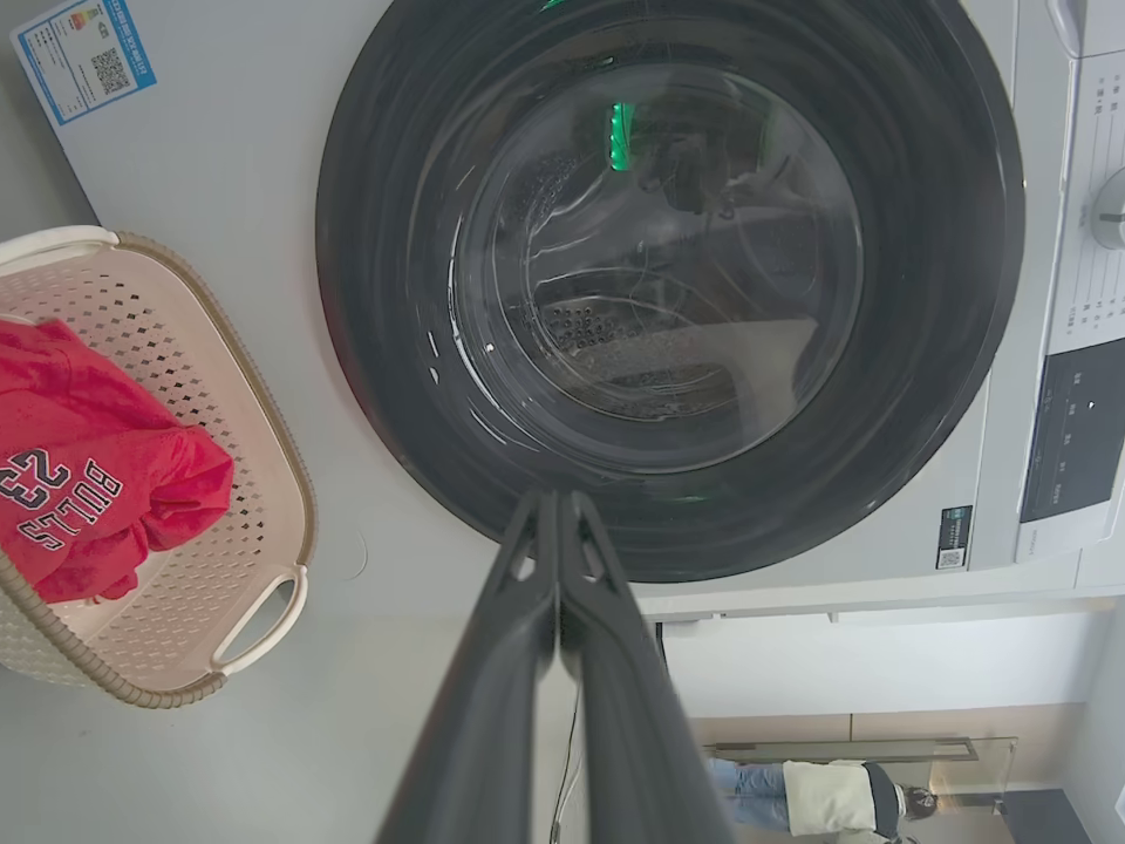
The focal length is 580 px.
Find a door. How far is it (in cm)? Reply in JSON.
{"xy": [670, 280], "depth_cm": 45.4}
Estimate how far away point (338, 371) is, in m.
0.476
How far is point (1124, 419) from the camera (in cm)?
43.1
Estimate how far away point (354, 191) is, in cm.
38.7
